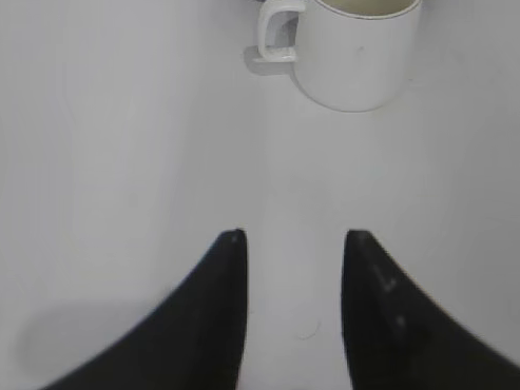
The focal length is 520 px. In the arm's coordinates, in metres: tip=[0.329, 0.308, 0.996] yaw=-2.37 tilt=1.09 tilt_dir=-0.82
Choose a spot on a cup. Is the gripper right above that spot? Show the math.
Cup: at (369, 62)
Spot straight below the gripper: below the picture
Error right in the picture ≈ 0.061 m
Error up in the picture ≈ 0.219 m
Picture right, in the arm's axes = (cos(yaw), sin(yaw)) = (cos(-2.37), sin(-2.37)) = (-0.717, -0.697)
Picture up, in the arm's axes = (-sin(yaw), cos(yaw)) = (0.697, -0.717)
Move = error right × picture right + error up × picture up = 0.061 × (-0.717, -0.697) + 0.219 × (0.697, -0.717) = (0.109, -0.200) m
Target = tip + move = (0.329, 0.308) + (0.109, -0.200) = (0.438, 0.108) m
Distance to move = √(0.109² + (-0.200)²) = 0.228 m
Lined up (within 0.02 m)? 0.228 ≥ 0.02, so no
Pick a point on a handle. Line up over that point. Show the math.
Handle: at (275, 4)
Spot straight below the gripper: below the picture
Error right in the picture ≈ -0.005 m
Error up in the picture ≈ 0.253 m
Picture right, in the arm's axes = (cos(yaw), sin(yaw)) = (cos(-2.37), sin(-2.37)) = (-0.717, -0.697)
Picture up, in the arm's axes = (-sin(yaw), cos(yaw)) = (0.697, -0.717)
Move = error right × picture right + error up × picture up = -0.005 × (-0.717, -0.697) + 0.253 × (0.697, -0.717) = (0.180, -0.178) m
Target = tip + move = (0.329, 0.308) + (0.180, -0.178) = (0.509, 0.130) m
Distance to move = √(0.180² + (-0.178)²) = 0.253 m
Already lined up (within 0.02 m)? 0.253 ≥ 0.02, so no
